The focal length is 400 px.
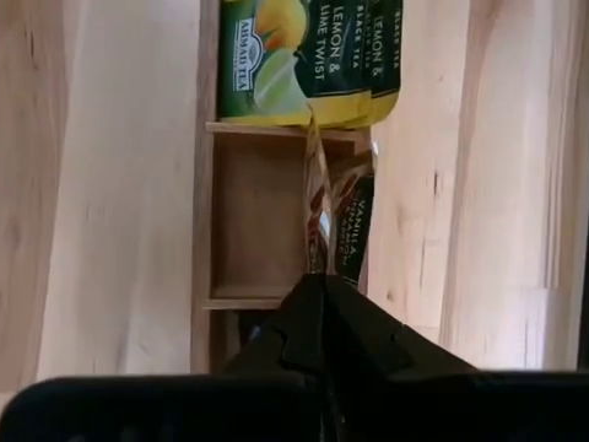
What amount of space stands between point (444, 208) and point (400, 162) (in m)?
0.039

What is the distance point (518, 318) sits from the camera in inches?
9.84

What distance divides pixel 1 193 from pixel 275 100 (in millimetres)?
151

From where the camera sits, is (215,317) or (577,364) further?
(577,364)

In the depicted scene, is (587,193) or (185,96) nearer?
(185,96)

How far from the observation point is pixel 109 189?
212 mm

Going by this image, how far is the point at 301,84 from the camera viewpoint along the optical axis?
16.9cm

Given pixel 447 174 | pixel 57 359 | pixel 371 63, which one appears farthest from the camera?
pixel 447 174

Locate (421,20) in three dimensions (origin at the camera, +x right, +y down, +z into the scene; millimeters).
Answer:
(77, -121, 241)

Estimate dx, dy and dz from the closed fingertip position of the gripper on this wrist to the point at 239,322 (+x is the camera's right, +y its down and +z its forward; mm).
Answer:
(-39, 37, 109)

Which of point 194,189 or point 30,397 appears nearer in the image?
point 30,397

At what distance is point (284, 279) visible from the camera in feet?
0.729

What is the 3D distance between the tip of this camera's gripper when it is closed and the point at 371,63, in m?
0.100

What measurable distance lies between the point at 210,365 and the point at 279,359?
0.570ft

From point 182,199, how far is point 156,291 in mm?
52

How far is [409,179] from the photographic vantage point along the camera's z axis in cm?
23.9

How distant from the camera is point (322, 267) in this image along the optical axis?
0.406ft

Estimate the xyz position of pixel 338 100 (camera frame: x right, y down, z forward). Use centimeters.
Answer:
(1.8, -4.9, 16.3)

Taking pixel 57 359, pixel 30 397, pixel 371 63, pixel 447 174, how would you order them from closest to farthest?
1. pixel 30 397
2. pixel 371 63
3. pixel 57 359
4. pixel 447 174

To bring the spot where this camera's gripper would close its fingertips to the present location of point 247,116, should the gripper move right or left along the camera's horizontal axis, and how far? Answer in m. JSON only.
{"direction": "left", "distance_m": 0.031}

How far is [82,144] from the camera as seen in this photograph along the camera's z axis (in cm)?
20.9

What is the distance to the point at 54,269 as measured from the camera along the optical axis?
0.678ft

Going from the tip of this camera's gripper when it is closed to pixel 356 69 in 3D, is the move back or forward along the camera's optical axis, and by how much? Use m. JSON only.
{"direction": "forward", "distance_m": 0.051}

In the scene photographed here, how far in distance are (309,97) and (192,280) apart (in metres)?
0.116

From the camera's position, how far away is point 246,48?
0.596 ft

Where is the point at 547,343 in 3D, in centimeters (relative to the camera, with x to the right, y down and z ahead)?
(16.0, 7.7, 25.3)

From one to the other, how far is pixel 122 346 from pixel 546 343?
0.837 ft
